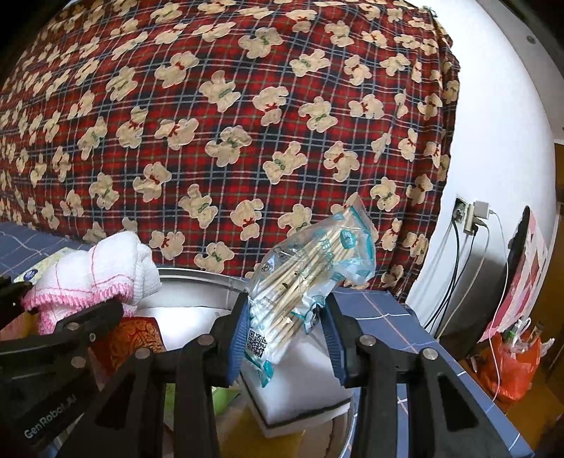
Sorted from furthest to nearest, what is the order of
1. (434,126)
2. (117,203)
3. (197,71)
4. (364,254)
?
(434,126), (117,203), (197,71), (364,254)

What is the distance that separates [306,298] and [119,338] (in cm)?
14.0

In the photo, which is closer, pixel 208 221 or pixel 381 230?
pixel 208 221

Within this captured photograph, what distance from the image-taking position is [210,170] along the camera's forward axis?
0.336 meters

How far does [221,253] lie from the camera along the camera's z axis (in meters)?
0.396

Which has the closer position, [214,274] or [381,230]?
[214,274]

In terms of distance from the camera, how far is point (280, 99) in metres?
0.315

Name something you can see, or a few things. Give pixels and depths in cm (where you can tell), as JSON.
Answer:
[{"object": "orange bag", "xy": [511, 366]}, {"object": "basin", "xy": [198, 274], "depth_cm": 25.8}, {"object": "white foam block", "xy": [303, 380]}]

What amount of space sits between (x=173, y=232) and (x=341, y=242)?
33.8 centimetres

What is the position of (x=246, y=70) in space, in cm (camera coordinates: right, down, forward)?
(-6.5, -29.6, 28.1)

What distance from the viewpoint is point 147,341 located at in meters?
0.132

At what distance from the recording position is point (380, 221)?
42.7cm

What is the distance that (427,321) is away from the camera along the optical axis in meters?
0.587

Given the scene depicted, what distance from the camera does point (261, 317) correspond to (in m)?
0.106

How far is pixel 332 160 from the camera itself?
1.214ft

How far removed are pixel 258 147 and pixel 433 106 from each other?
0.427 metres

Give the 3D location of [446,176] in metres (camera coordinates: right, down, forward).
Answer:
(0.378, -0.155, 0.386)

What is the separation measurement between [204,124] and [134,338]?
1.057ft
